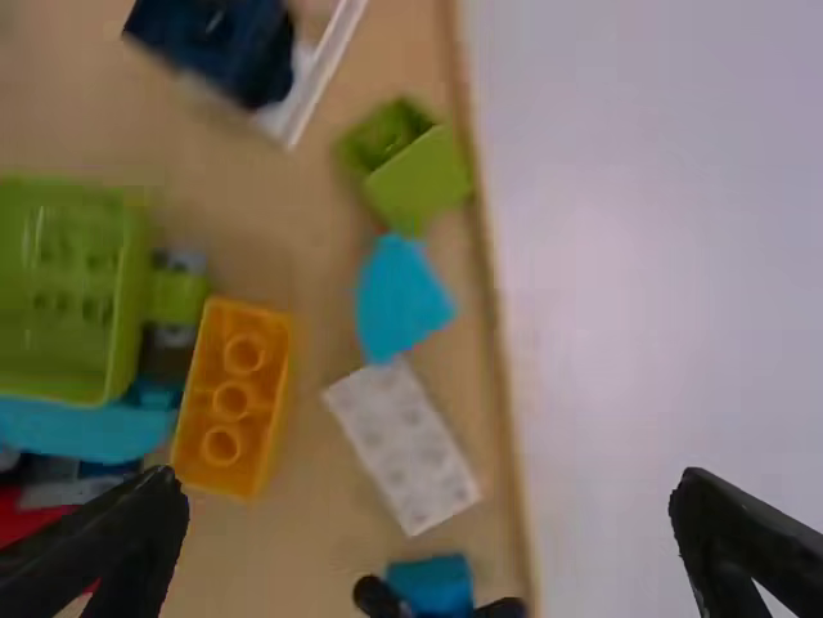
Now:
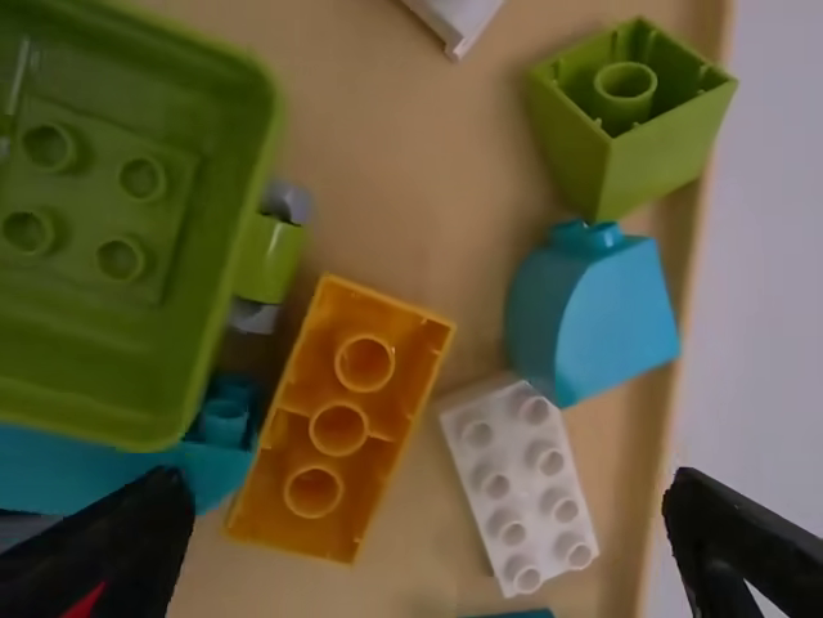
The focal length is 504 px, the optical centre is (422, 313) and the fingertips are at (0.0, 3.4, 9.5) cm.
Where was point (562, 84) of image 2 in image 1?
[356, 151]
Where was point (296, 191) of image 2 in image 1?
[196, 251]
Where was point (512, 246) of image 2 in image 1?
[355, 262]
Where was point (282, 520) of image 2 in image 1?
[204, 468]
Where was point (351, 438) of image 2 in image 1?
[242, 407]
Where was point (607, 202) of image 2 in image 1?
[394, 220]
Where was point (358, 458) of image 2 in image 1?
[248, 419]
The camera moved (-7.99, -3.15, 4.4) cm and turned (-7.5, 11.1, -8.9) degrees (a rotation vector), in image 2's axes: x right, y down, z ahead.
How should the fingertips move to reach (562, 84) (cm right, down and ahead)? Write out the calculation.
In image 1: (356, 151)
Lens distortion: small
With the camera's turn undone = (356, 151) rotated by (7.5, -11.1, 8.9) degrees = (281, 49)
Disparity in x = 281 - 562 = -281 px
Pixels from centre = 281 - 422 = -141 px
Depth = (focal length * move right - pixels from centre * move ahead) / disparity = (504 * (-7.99) - (-141) * 4.4) / (-281) = (-4026.96 - (-620.4)) / (-281) = -3406.56 / (-281) = 12.1 cm
Right of the camera = (x - centre x) * depth / focal length = (562 - 422) * 12.1 / 504 = 3.4 cm
Down from the camera = (y - centre y) * depth / focal length = (84 - 313) * 12.1 / 504 = -5.5 cm
From the fingertips = (right, down, depth) - fingertips = (3.4, -5.5, 12.1) - (0.0, 3.4, 9.5) = (3.4, -8.9, 2.6) cm
Between the fingers? no
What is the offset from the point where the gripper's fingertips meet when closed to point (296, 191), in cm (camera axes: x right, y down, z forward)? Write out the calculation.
In image 1: (196, 251)
Lens distortion: small
With the camera's turn undone = (196, 251) rotated by (7.5, -11.1, 8.9) degrees = (77, 123)
Disparity in x = 77 - 296 = -219 px
Pixels from centre = 77 - 422 = -345 px
Depth = (focal length * move right - pixels from centre * move ahead) / disparity = (504 * (-7.99) - (-345) * 4.4) / (-219) = (-4026.96 - (-1518)) / (-219) = -2508.96 / (-219) = 11.5 cm
Right of the camera = (x - centre x) * depth / focal length = (296 - 422) * 11.5 / 504 = -2.9 cm
Down from the camera = (y - centre y) * depth / focal length = (191 - 313) * 11.5 / 504 = -2.8 cm
From the fingertips = (right, down, depth) - fingertips = (-2.9, -2.8, 11.5) - (0.0, 3.4, 9.5) = (-2.9, -6.2, 2.0) cm
Between the fingers? no
